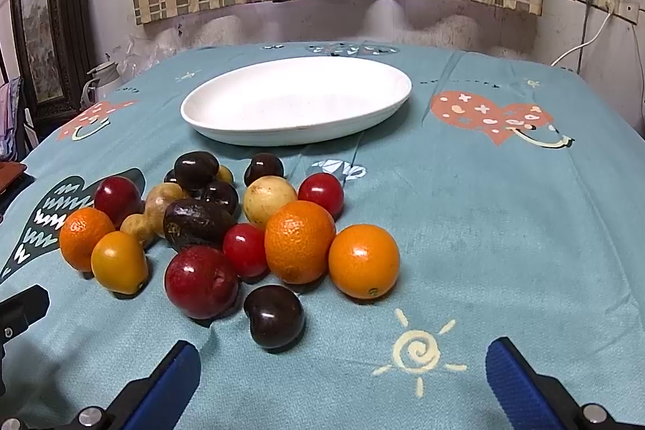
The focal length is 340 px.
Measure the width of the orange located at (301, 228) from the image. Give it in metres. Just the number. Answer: 0.034
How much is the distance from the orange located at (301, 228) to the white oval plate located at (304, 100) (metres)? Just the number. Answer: 0.268
